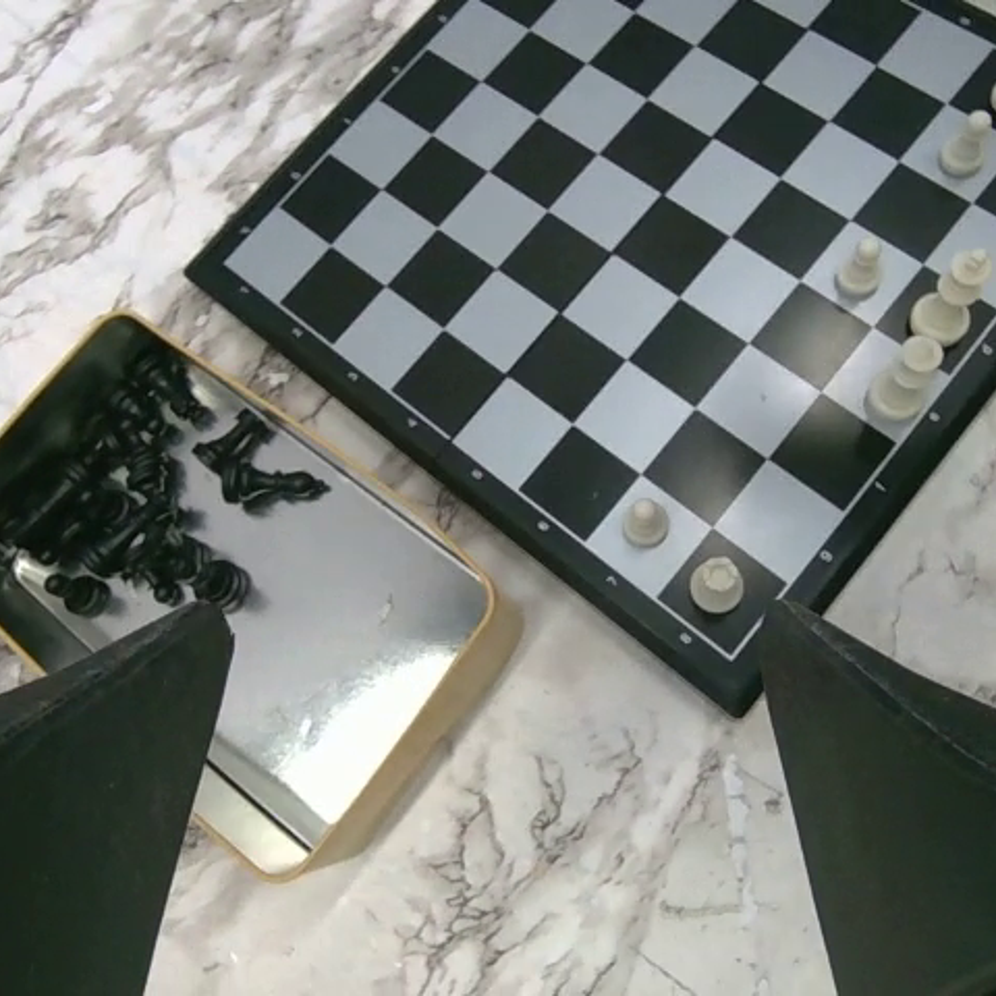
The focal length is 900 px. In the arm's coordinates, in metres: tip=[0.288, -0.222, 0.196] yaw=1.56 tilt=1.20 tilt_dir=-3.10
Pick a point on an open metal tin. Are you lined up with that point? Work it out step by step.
Open metal tin: pixel (316, 644)
Going straight down, the gripper lands at: (588, 723)
Offset right in the picture ≈ -0.100 m
Offset up in the picture ≈ 0.030 m
Picture right, in the arm's axes = (cos(yaw), sin(yaw)) = (cos(1.56), sin(1.56)) = (0.011, 1.000)
Picture up, in the arm's axes = (-sin(yaw), cos(yaw)) = (-1.000, 0.011)
Move = offset right × picture right + offset up × picture up = -0.100 × (0.011, 1.000) + 0.030 × (-1.000, 0.011) = (-0.031, -0.100) m
Target = tip + move = (0.288, -0.222) + (-0.031, -0.100) = (0.257, -0.322) m
Distance to move = √((-0.031)² + (-0.100)²) = 0.105 m
Lined up (within 0.02 m)? 0.105 ≥ 0.02, so no
